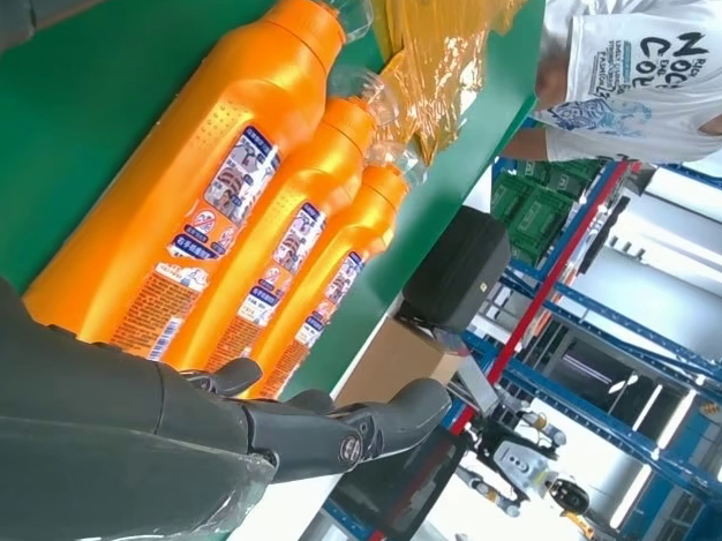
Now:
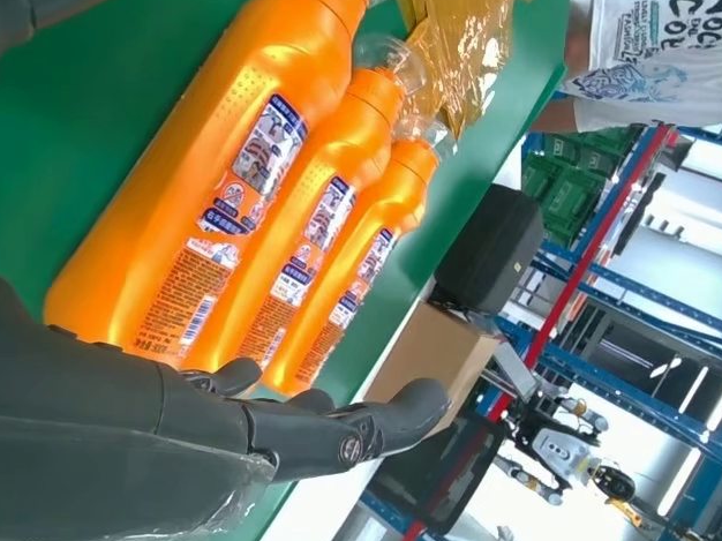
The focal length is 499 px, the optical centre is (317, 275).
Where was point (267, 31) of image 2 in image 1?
[244, 66]
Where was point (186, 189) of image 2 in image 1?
[156, 216]
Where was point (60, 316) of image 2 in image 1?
hidden
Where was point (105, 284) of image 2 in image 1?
[71, 305]
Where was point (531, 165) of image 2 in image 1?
[503, 184]
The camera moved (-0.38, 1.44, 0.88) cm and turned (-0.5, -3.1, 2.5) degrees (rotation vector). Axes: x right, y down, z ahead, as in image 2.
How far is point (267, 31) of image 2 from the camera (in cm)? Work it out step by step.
Same point in image 1: (244, 66)
Lens distortion: small
Without the rotation = (244, 66) rotated by (0.5, 3.1, -2.5) degrees = (262, 65)
Parallax in y = 65 − 31 = 34 px
Pixels from centre = 65 − 275 = -210 px
Depth = (focal length × move down − pixels from centre × move ahead) ÷ parallax = (499 × 1.44 − (-210) × 0.88) ÷ 34 = (718.56 − (-184.8)) ÷ 34 = 903.36 ÷ 34 = 26.6 cm
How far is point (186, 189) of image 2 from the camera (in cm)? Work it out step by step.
Same point in image 1: (156, 216)
Lens distortion: small
Without the rotation = (156, 216) rotated by (0.5, 3.1, -2.5) degrees = (183, 219)
Parallax in y = 219 − 189 = 30 px
Pixels from centre = 219 − 275 = -56 px
Depth = (focal length × move down − pixels from centre × move ahead) ÷ parallax = (499 × 1.44 − (-56) × 0.88) ÷ 30 = (718.56 − (-49.28)) ÷ 30 = 767.84 ÷ 30 = 25.6 cm
